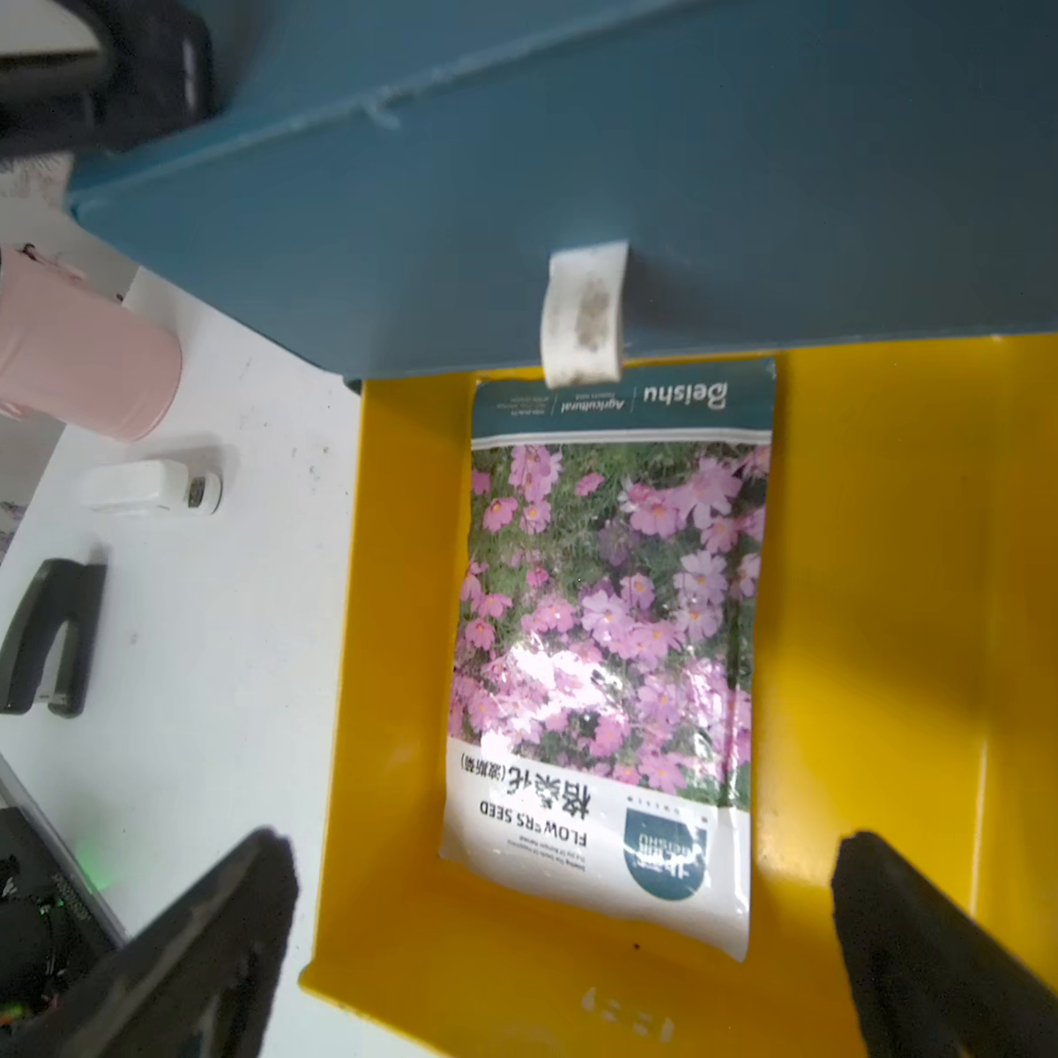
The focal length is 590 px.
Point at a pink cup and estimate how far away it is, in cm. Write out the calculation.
Pixel: (65, 354)
Edges: (44, 413), (102, 294)
Span in the image = √((102 − 44)² + (413 − 294)²) = 132 px
Physical span ≈ 8.6 cm
Distance from the camera = focal length × physical span ÷ span in the image = 590 × 8.6 ÷ 132 = 38.4 cm
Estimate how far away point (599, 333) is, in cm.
9.2
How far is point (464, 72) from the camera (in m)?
0.072
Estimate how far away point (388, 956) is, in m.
0.182
